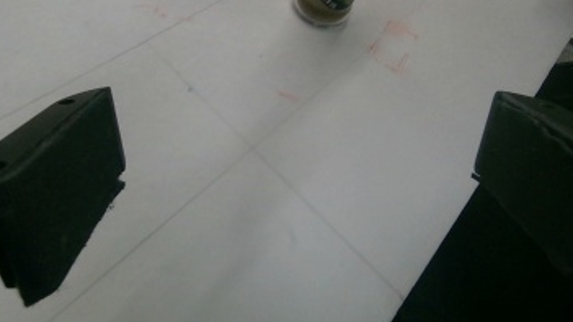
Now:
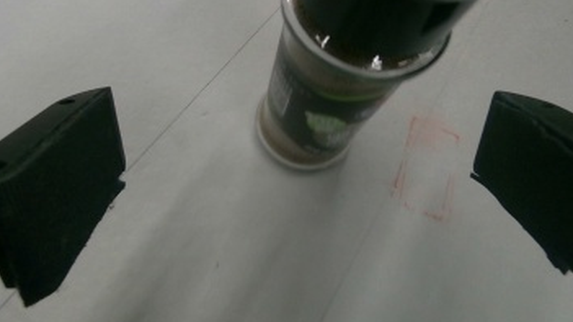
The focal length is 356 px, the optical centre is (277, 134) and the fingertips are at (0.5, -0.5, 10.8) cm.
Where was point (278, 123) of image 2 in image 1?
out of view
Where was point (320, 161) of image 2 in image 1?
[330, 18]
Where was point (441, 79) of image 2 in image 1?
[412, 7]
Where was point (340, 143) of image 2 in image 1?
out of view
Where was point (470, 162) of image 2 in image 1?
[421, 51]
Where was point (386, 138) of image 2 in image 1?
[370, 25]
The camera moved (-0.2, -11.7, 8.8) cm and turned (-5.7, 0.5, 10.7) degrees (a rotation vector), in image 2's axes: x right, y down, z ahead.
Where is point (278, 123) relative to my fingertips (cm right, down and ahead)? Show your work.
Same point in image 1: out of view, so can't triangulate
Depth ≈ 12.5 cm
Right of the camera = (x - centre x) * depth / focal length = (278 - 277) * 12.5 / 356 = 0.0 cm
Down from the camera = (y - centre y) * depth / focal length = (123 - 134) * 12.5 / 356 = -0.4 cm
Offset = (right, down, depth) - fingertips = (0.0, -0.4, 12.5) - (0.5, -0.5, 10.8) = (-0.5, 0.1, 1.7) cm
Would the fingertips close on that exact spot? no
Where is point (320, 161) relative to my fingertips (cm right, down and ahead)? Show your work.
Same point in image 1: (330, 18)
Lens distortion: small
Corrected for the turn = (330, 18) rotated by (5.7, -0.5, -10.7) degrees = (302, -30)
Shift in y = -30 - 161 = -191 px
Pixels from centre = -30 - 134 = -164 px
Depth = (focal length * move down - pixels from centre * move ahead) / shift = (356 * (-11.7) - (-164) * 8.8) / (-191) = (-4165.2 - (-1443.2)) / (-191) = -2722 / (-191) = 14.3 cm
Right of the camera = (x - centre x) * depth / focal length = (320 - 277) * 14.3 / 356 = 1.7 cm
Down from the camera = (y - centre y) * depth / focal length = (161 - 134) * 14.3 / 356 = 1.1 cm
Offset = (right, down, depth) - fingertips = (1.7, 1.1, 14.3) - (0.5, -0.5, 10.8) = (1.2, 1.6, 3.5) cm
Would the fingertips close on that exact spot? no
